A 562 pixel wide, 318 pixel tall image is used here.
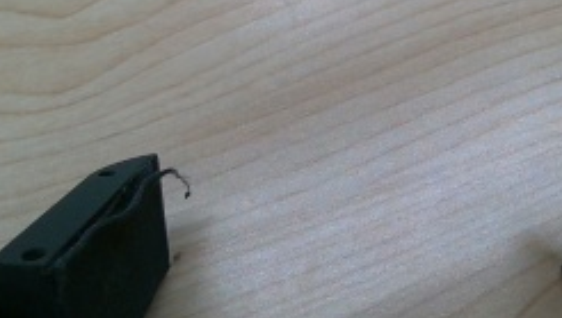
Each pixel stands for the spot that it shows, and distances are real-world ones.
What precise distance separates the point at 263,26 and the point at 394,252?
0.067 metres

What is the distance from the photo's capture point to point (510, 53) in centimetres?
12.1

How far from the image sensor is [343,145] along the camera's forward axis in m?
0.112

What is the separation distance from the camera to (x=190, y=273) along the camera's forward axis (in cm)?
10.1

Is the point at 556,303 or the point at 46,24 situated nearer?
the point at 556,303

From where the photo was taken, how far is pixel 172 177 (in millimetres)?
112

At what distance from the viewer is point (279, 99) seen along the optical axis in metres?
0.119

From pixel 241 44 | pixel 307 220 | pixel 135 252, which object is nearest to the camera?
pixel 135 252

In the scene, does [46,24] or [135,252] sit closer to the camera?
[135,252]

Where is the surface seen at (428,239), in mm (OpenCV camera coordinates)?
(31, 17, 100)

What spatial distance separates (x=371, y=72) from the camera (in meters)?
0.121

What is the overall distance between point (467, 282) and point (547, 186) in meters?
0.029

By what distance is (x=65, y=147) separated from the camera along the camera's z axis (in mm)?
117

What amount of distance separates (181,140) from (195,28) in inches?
1.31

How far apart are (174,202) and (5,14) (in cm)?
7.5

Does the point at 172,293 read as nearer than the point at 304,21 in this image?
Yes

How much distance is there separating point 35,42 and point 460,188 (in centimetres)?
11.1

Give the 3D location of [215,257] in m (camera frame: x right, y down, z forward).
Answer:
(-0.013, 0.020, 0.102)

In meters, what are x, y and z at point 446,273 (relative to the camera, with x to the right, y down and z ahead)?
(0.033, 0.023, 0.097)

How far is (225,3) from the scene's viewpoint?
0.442 ft

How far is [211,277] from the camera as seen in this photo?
10.0 cm

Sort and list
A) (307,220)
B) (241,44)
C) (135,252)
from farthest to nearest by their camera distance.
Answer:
(241,44) → (307,220) → (135,252)

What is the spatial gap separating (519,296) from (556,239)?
0.60 inches
